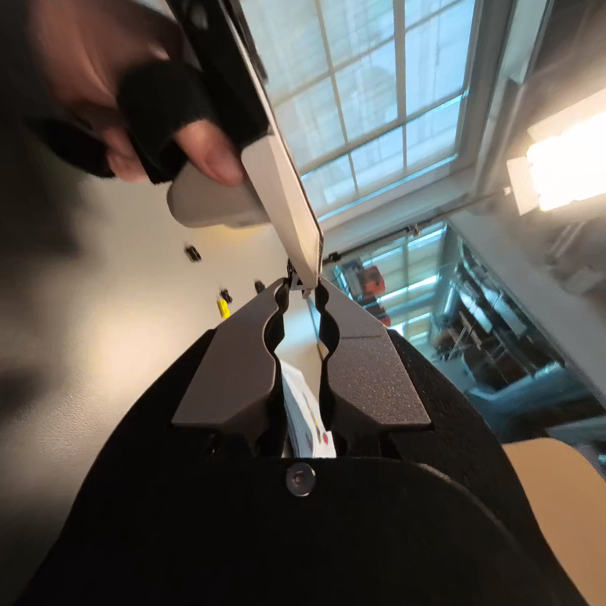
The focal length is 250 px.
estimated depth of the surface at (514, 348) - 384.9 centimetres
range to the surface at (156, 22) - 9.9 centimetres
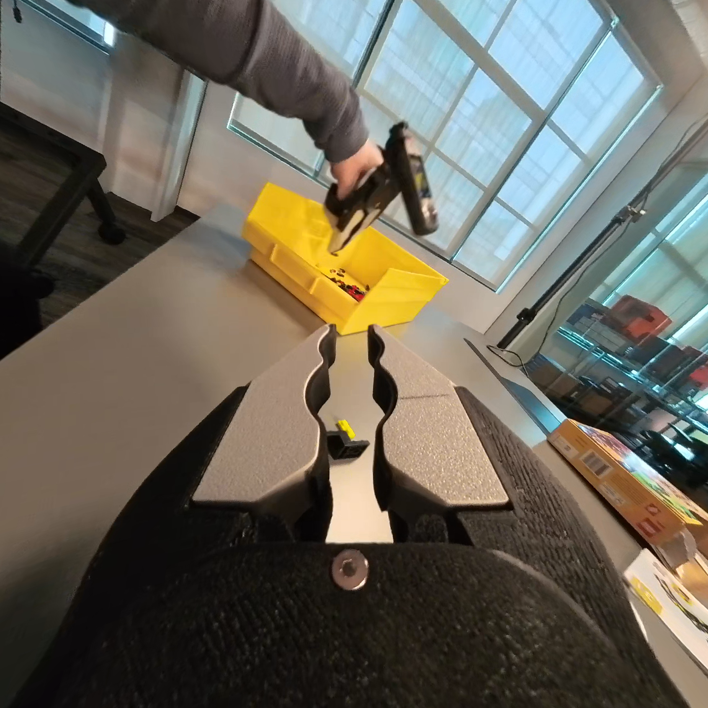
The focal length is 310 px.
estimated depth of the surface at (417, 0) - 212.9 centimetres
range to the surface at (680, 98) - 264.4 centimetres
